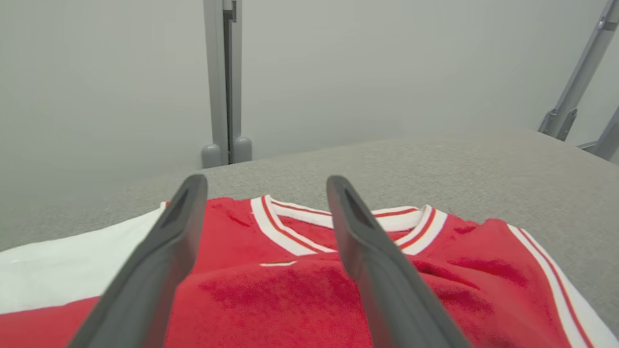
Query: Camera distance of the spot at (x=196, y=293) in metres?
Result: 0.165
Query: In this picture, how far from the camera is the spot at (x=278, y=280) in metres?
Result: 0.176
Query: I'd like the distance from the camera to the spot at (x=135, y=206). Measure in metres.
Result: 0.285
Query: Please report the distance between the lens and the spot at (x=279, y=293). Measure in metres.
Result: 0.175
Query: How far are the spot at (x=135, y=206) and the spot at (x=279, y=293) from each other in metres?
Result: 0.188
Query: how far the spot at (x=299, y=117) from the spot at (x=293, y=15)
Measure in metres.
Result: 0.209
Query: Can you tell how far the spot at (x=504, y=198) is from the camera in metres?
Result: 0.332
